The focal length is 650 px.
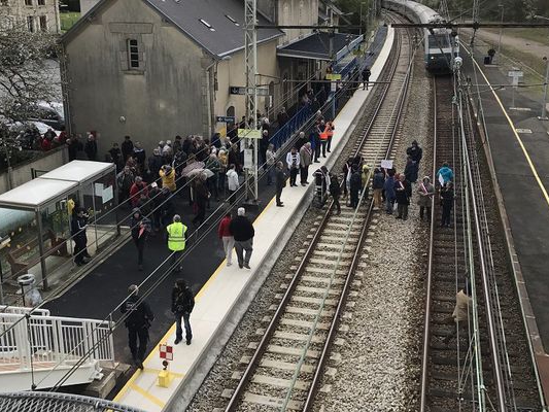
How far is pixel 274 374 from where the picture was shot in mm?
12617

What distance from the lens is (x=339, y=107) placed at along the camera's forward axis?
35.4 meters

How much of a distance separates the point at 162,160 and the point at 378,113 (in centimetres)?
1606

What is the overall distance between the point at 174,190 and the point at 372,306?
7.90m

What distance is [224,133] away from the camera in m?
24.6

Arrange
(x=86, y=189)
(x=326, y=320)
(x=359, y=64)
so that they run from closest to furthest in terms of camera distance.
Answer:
(x=326, y=320) < (x=86, y=189) < (x=359, y=64)

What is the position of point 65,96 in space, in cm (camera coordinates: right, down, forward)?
(-805, -422, 2513)

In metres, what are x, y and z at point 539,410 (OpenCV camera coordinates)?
(4.53, 3.50, 11.23)

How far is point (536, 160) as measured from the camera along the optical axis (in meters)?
25.7

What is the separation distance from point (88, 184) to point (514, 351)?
1118 centimetres

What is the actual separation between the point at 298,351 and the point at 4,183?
1212 cm

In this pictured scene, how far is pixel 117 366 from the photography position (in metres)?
12.1

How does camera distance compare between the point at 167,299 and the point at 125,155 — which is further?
the point at 125,155

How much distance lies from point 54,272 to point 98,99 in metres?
10.6

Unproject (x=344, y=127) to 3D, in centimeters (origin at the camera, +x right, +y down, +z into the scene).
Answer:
(331, -373, 3097)

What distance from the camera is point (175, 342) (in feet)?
43.0

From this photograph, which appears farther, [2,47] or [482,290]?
[2,47]

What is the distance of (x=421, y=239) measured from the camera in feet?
62.9

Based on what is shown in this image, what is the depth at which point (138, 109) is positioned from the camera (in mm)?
24550

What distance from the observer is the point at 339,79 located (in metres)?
31.3

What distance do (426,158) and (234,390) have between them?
17.0 m

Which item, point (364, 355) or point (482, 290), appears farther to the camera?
point (482, 290)

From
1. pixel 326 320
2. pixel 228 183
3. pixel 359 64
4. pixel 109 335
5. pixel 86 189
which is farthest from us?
pixel 359 64
